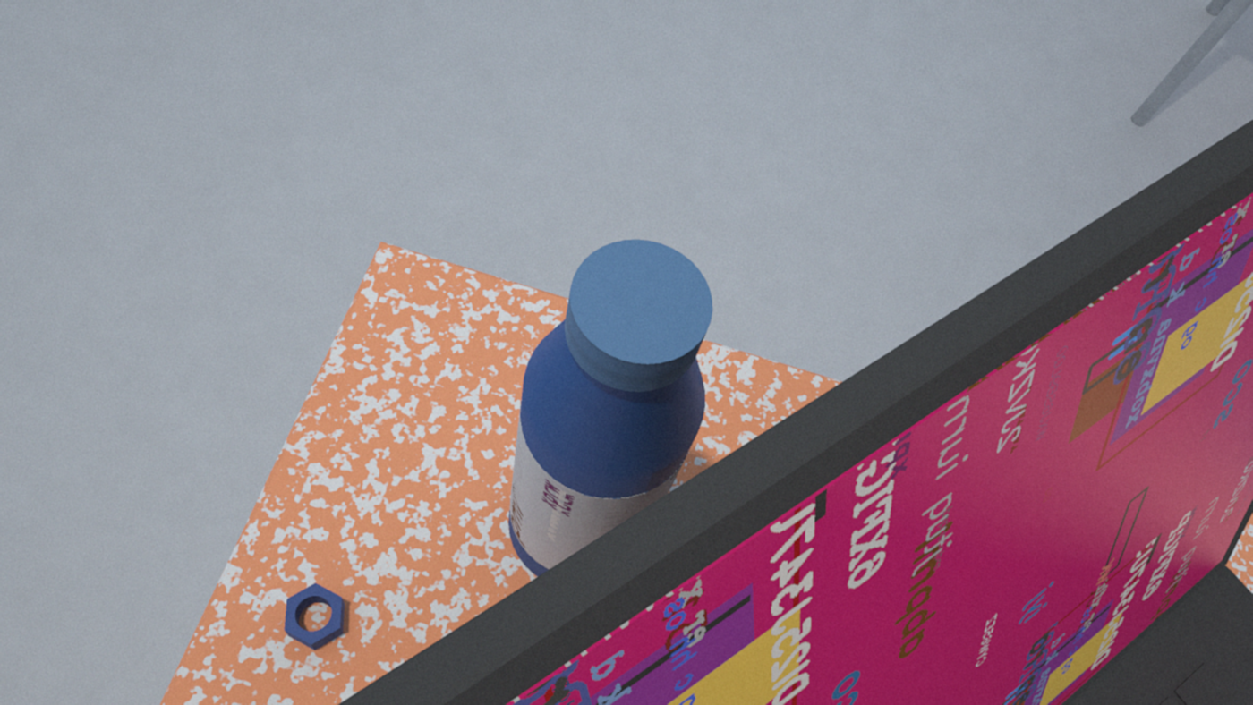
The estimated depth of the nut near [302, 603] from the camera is 31 cm.
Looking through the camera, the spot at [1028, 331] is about 16 cm away.
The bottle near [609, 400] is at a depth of 22 cm.
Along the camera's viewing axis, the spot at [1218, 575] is 35 cm out.
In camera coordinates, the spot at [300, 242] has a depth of 146 cm.
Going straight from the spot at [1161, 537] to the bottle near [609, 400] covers 16 cm.
